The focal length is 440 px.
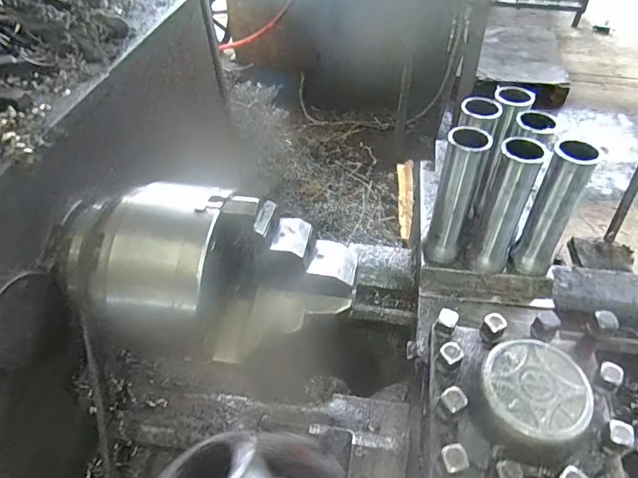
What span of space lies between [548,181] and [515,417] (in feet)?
1.028

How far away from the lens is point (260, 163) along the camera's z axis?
153.7 cm

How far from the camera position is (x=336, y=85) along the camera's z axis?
238.5 cm

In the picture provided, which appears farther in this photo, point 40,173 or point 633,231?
point 633,231

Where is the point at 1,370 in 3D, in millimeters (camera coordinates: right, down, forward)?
(-303, 126, 441)

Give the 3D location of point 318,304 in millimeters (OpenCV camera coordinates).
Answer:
(0, 70, 481)

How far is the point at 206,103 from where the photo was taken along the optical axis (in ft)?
2.744

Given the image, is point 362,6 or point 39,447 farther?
point 362,6

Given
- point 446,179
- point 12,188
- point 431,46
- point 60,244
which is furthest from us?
point 431,46

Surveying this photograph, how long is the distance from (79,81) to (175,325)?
0.313 metres

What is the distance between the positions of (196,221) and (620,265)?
64.7cm

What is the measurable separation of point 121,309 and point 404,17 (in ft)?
6.911

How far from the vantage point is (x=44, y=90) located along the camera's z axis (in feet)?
1.727

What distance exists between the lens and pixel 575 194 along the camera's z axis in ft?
1.680

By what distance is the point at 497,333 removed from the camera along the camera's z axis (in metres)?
0.391

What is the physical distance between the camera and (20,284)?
0.440 metres

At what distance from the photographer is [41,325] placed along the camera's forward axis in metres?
0.474

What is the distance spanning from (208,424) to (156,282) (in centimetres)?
22.2

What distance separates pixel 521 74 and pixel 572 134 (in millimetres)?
529

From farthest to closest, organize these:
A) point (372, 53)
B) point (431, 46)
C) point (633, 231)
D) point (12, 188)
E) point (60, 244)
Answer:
1. point (372, 53)
2. point (431, 46)
3. point (633, 231)
4. point (60, 244)
5. point (12, 188)

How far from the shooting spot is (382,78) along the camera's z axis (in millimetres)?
2301

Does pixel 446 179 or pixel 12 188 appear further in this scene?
pixel 446 179

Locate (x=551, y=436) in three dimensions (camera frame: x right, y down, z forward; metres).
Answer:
(0.168, 0.143, 0.311)
